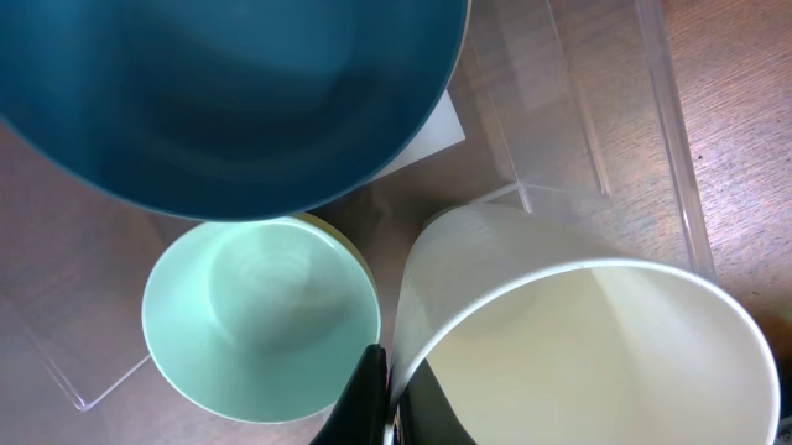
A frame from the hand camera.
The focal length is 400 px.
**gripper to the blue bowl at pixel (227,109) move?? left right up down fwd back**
9.0 centimeters to the left; 3.3 centimeters up; 14.8 centimeters forward

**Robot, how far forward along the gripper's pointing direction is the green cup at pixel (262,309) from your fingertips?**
13.1 centimeters

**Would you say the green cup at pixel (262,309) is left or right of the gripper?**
Left

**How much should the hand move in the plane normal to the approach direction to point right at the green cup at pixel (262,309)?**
8.4 centimeters to the left; 8.7 centimeters down

